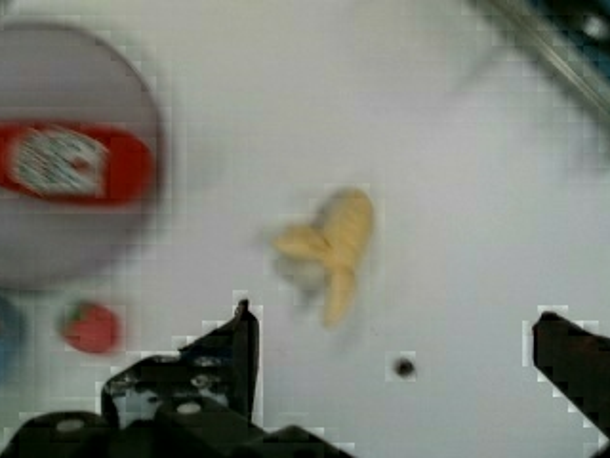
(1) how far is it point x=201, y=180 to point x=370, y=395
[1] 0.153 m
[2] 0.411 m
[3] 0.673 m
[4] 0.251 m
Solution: 4
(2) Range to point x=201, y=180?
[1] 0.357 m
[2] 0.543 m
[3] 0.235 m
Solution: 2
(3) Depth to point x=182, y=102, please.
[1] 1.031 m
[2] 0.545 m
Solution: 2
